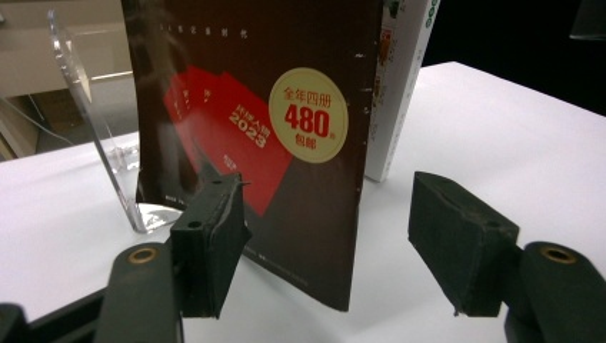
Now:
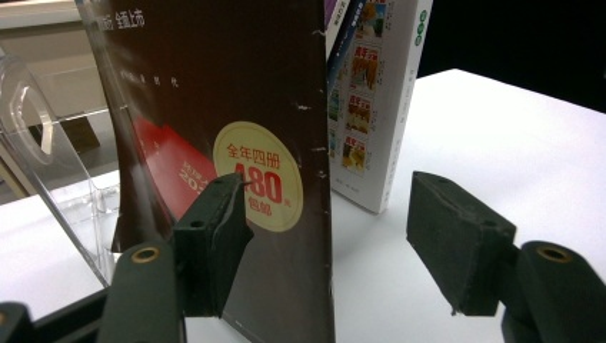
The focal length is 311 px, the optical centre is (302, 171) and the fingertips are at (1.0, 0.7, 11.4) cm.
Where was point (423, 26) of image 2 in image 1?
[434, 10]
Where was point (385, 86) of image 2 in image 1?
[395, 63]
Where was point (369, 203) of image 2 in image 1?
[372, 173]
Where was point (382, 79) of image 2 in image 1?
[393, 56]
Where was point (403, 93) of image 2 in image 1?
[411, 70]
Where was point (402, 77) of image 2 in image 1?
[411, 55]
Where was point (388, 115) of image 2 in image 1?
[396, 89]
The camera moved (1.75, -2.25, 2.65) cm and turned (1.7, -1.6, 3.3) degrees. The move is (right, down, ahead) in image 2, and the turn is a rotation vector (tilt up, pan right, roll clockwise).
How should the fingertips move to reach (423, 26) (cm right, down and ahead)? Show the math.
In image 1: (434, 10)
Lens distortion: small
Corrected for the turn = (434, 10) rotated by (-1.7, 1.6, -3.3) degrees = (433, 12)
Shift in y = 12 - 26 = -14 px
Pixels from centre = 12 - 171 = -159 px
Depth = (focal length * move down - pixels from centre * move ahead) / shift = (311 * (-2.25) - (-159) * 2.65) / (-14) = (-699.75 - (-421.35)) / (-14) = -278.4 / (-14) = 19.9 cm
Right of the camera = (x - centre x) * depth / focal length = (423 - 302) * 19.9 / 311 = 7.7 cm
Down from the camera = (y - centre y) * depth / focal length = (26 - 171) * 19.9 / 311 = -9.3 cm
Offset = (right, down, depth) - fingertips = (7.7, -9.3, 19.9) - (1.0, 0.7, 11.4) = (6.7, -10.0, 8.5) cm
Between the fingers? no
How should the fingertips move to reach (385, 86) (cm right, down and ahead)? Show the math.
In image 1: (395, 63)
Lens distortion: small
Corrected for the turn = (395, 63) rotated by (-1.7, 1.6, -3.3) degrees = (397, 67)
Shift in y = 67 - 86 = -19 px
Pixels from centre = 67 - 171 = -104 px
Depth = (focal length * move down - pixels from centre * move ahead) / shift = (311 * (-2.25) - (-104) * 2.65) / (-19) = (-699.75 - (-275.6)) / (-19) = -424.15 / (-19) = 22.3 cm
Right of the camera = (x - centre x) * depth / focal length = (385 - 302) * 22.3 / 311 = 6.0 cm
Down from the camera = (y - centre y) * depth / focal length = (86 - 171) * 22.3 / 311 = -6.1 cm
Offset = (right, down, depth) - fingertips = (6.0, -6.1, 22.3) - (1.0, 0.7, 11.4) = (5.0, -6.8, 10.9) cm
Between the fingers? no
